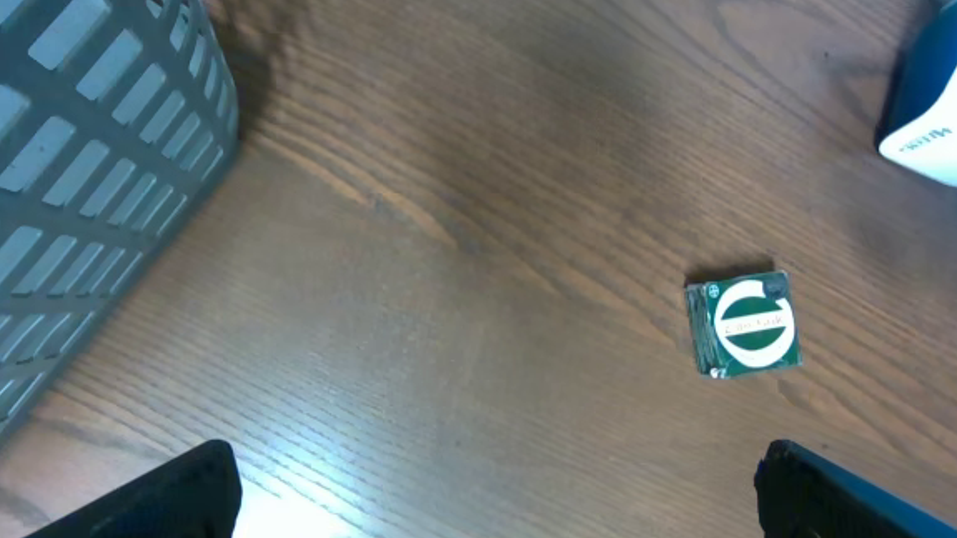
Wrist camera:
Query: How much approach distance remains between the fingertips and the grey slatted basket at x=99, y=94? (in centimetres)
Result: 11.1 centimetres
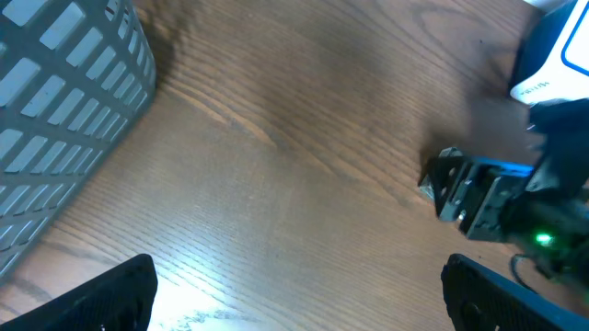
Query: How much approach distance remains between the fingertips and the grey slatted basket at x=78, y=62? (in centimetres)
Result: 11.1 centimetres
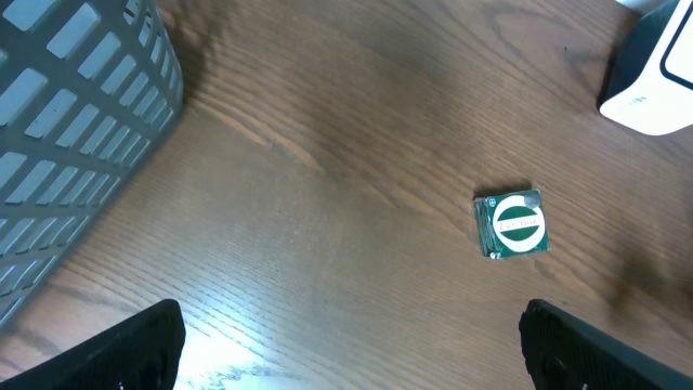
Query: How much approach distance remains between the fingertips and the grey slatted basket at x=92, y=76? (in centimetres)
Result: 11.1 centimetres
